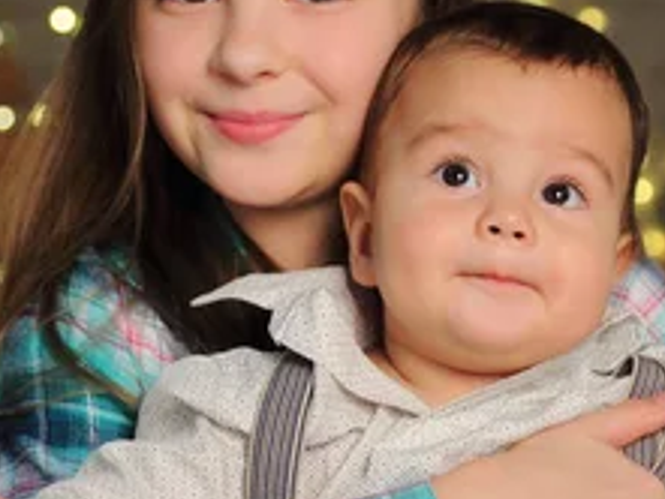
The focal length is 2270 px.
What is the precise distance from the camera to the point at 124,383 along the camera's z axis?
1.71 meters

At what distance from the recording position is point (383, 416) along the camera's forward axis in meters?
1.54

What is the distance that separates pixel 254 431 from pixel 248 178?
0.28 meters

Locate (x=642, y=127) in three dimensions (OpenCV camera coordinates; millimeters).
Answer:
(227, -89, 1657)

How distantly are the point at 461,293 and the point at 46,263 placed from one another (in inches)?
16.6

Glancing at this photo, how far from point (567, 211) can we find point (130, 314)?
0.39 meters

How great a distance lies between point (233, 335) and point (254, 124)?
17cm

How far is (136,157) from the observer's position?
1.81 metres

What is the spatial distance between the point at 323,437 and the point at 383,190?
7.2 inches

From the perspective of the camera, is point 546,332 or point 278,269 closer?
point 546,332

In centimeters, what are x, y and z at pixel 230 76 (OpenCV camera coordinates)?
(-8, -13, 172)

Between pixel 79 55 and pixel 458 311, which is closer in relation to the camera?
pixel 458 311

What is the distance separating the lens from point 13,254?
1866 mm

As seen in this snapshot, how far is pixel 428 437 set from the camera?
1.55 metres

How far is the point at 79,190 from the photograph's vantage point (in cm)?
188

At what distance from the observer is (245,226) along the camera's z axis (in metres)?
1.85

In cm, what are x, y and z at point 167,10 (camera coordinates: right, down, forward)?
(-13, -19, 176)

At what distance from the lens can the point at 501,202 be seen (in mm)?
1529

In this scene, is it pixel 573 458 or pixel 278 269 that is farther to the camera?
pixel 278 269

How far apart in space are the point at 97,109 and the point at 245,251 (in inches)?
6.9

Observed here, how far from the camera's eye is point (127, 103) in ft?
5.99
